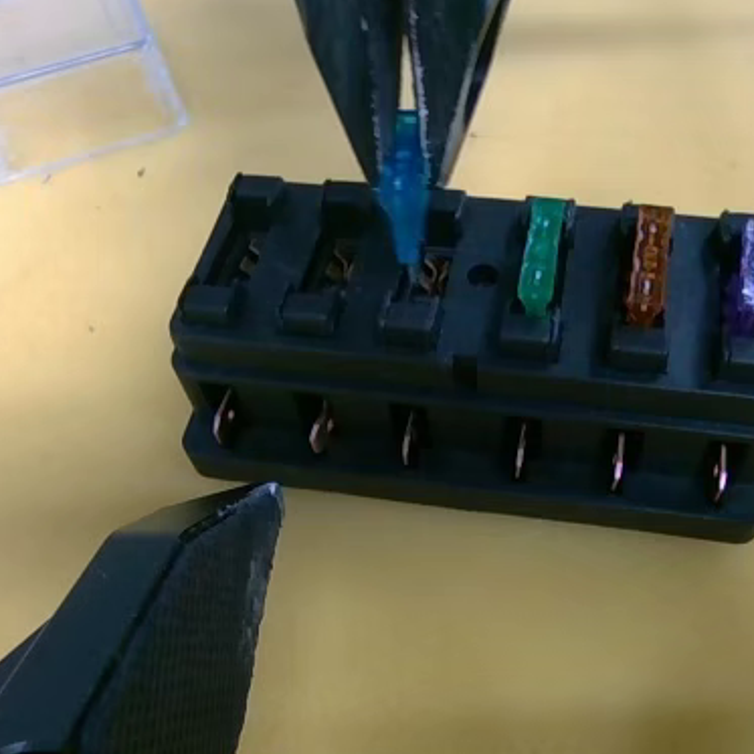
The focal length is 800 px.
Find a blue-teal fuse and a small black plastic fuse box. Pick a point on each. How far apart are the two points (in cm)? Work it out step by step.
Blue-teal fuse: pixel (403, 184), depth ≈ 10.6 cm
Small black plastic fuse box: pixel (336, 372), depth ≈ 11.9 cm
Gap across the image ≈ 2.6 cm
Depth gap = 11.9 − 10.6 = 1.3 cm
Total distance = √(gap across the image² + depth gap²) = √(2.6² + 1.3²) = 2.9 cm
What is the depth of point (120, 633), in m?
0.063
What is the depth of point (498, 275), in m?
0.123
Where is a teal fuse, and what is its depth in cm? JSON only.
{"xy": [538, 281], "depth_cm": 11.6}
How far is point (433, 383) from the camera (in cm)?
11.9
